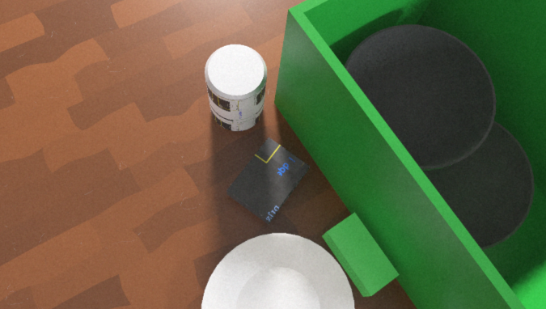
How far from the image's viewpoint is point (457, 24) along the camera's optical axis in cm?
61.4

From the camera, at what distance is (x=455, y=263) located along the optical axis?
1.381ft

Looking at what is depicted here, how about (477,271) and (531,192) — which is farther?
(531,192)

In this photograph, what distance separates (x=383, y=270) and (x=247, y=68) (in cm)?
29.3

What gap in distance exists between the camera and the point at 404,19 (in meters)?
0.640

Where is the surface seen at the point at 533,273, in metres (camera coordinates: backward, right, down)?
(-0.538, 0.310, 0.141)

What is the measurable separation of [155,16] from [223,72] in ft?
0.702

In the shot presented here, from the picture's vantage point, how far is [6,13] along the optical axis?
0.679 meters

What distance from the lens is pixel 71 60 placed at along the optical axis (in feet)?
2.173

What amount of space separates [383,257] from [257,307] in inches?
6.50

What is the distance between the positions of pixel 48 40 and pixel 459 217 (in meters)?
0.622

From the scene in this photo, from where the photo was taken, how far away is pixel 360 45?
556 mm

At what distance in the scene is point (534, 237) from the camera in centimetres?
61.9

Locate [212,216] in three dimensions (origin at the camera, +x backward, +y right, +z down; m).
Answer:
(-0.605, -0.078, 0.080)

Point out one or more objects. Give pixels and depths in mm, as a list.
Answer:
- bowl [426,91]: 612 mm
- can [236,86]: 544 mm
- box [268,180]: 599 mm
- block [360,256]: 561 mm

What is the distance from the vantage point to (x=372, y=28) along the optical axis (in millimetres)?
599
